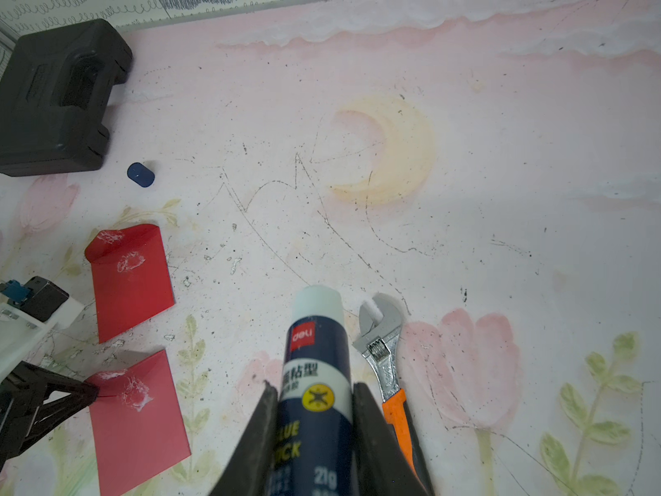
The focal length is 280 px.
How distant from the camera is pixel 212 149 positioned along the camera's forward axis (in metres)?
0.392

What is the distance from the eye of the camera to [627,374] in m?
0.262

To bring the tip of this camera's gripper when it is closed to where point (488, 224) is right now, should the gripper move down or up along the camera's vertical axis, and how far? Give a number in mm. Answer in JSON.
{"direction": "up", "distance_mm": 73}

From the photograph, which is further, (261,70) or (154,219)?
(261,70)

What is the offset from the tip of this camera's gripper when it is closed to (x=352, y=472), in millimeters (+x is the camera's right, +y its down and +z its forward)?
(11, -2, -32)

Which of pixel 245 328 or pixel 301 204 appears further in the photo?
pixel 301 204

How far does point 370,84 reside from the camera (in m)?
0.382

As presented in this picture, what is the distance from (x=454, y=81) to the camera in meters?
0.365

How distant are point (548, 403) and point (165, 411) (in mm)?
384

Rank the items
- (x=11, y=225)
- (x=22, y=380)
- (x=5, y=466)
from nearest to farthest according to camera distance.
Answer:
(x=22, y=380) → (x=5, y=466) → (x=11, y=225)

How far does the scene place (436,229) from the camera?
31.8 centimetres

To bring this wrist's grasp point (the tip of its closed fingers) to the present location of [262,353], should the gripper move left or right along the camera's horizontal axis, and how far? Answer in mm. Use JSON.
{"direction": "left", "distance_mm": 71}

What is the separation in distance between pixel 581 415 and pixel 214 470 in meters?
0.345

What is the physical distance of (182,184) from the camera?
38.2 cm

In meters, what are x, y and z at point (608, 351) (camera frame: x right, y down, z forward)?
(0.247, 0.086, 0.269)

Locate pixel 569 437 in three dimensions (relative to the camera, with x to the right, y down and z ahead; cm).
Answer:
(20.3, 15.1, 25.6)

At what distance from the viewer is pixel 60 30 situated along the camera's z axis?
41.8 centimetres

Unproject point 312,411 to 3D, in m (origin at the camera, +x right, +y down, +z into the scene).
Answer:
(-0.005, 0.043, 0.078)

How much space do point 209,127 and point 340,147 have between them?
0.672ft

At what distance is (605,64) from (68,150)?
0.693 meters

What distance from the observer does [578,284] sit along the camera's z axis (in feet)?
0.937

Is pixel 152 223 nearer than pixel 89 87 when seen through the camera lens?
Yes

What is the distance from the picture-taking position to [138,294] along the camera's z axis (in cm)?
34.4

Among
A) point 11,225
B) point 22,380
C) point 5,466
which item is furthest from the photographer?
point 11,225

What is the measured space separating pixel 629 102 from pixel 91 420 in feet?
2.291

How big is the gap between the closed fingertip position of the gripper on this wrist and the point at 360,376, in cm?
20.8

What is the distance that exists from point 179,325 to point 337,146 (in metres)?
0.289
